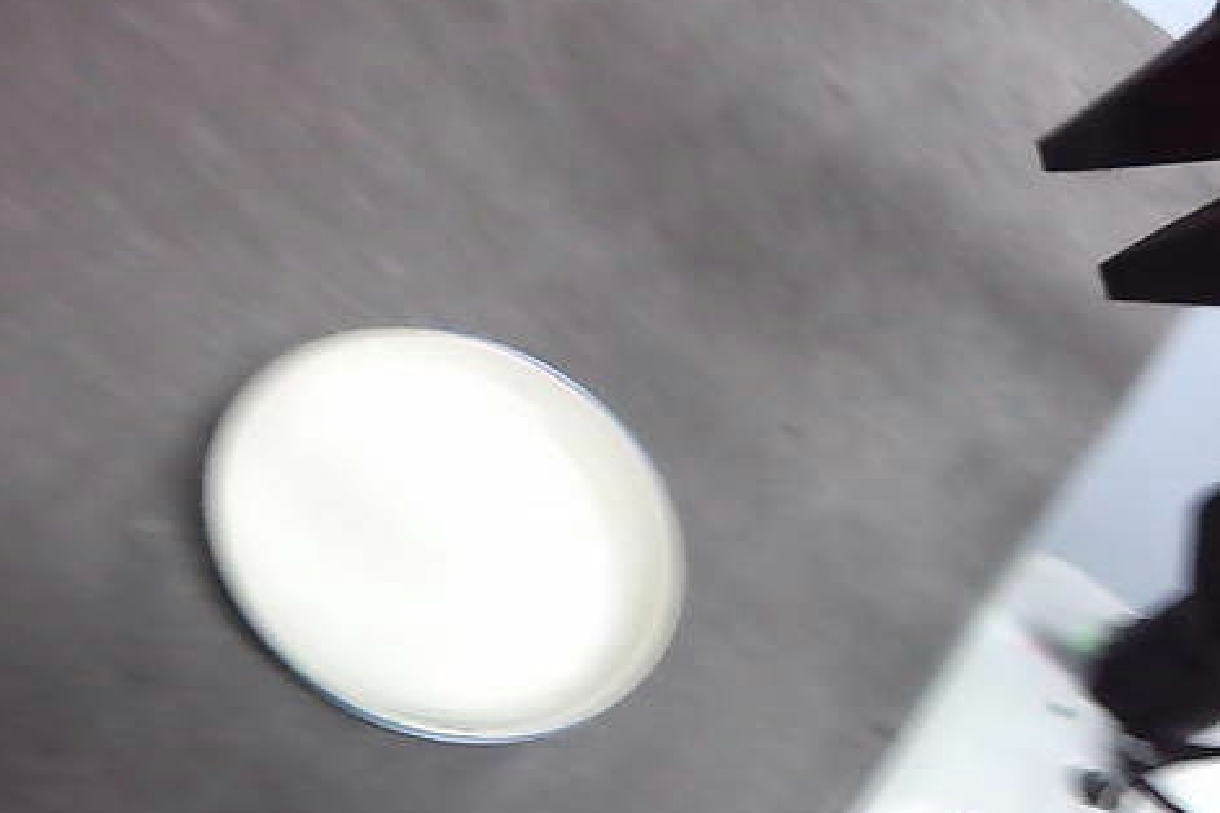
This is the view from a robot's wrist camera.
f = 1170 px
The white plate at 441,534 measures 20.8 cm across.
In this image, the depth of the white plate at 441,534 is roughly 52.3 cm.
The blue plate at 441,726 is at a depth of 48.0 cm.
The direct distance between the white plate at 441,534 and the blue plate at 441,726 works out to 9.1 cm.
